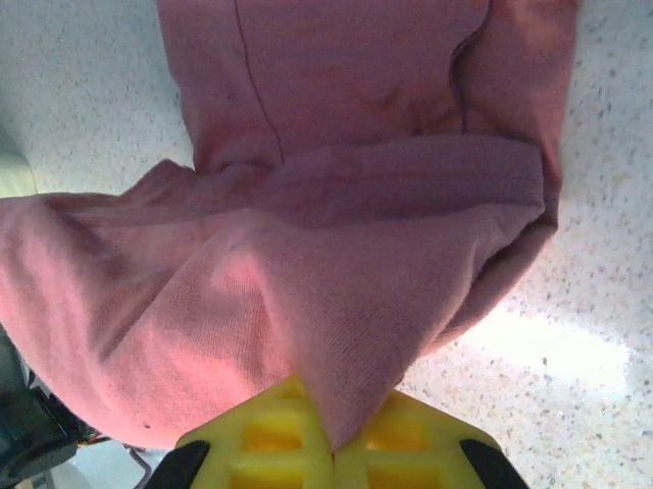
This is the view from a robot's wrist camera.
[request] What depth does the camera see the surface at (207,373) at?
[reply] Its depth is about 120mm.
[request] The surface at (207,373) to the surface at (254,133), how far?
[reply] They're about 181mm apart.
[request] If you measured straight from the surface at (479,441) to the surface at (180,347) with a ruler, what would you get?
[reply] About 89mm.
